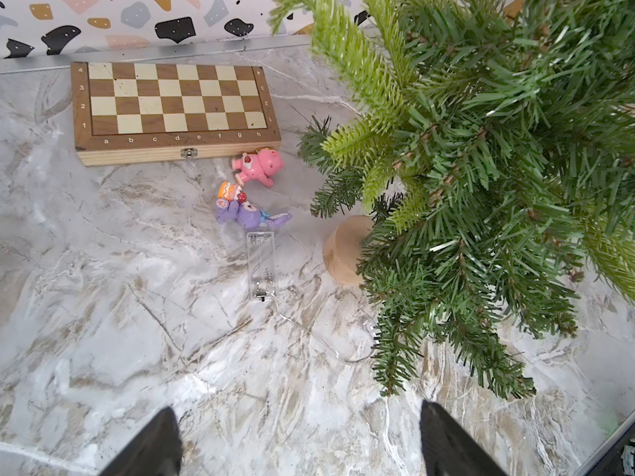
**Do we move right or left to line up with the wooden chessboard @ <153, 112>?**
Left.

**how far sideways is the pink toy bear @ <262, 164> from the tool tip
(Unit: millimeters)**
Left by 53 mm.

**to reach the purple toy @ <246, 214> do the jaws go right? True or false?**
False.

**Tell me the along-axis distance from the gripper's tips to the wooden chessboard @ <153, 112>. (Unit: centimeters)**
~35.4 cm.

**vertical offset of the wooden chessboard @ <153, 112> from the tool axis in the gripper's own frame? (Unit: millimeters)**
Up by 40 mm.

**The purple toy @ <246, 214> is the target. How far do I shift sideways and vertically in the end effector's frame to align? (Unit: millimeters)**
Left by 67 mm, down by 60 mm.

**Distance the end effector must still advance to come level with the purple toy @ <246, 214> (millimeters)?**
~292 mm.

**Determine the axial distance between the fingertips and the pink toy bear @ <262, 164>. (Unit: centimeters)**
~35.2 cm.

